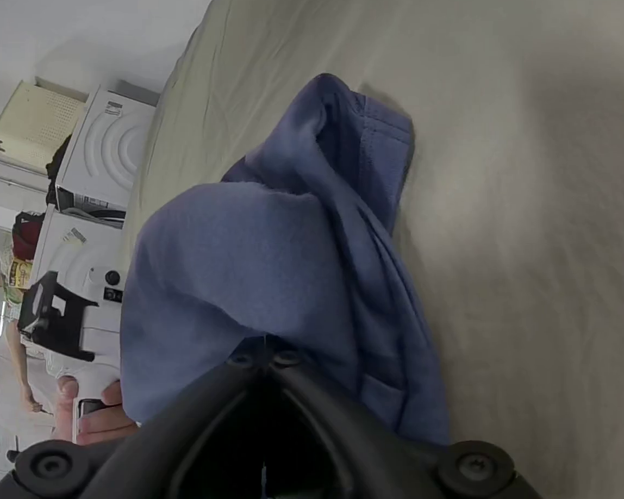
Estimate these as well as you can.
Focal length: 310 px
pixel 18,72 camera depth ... 962 mm
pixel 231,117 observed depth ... 257 mm
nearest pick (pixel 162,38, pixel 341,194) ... pixel 341,194
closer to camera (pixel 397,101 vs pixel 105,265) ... pixel 397,101
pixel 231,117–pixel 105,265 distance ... 1092 mm
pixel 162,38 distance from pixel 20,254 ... 1105 mm
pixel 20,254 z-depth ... 856 mm
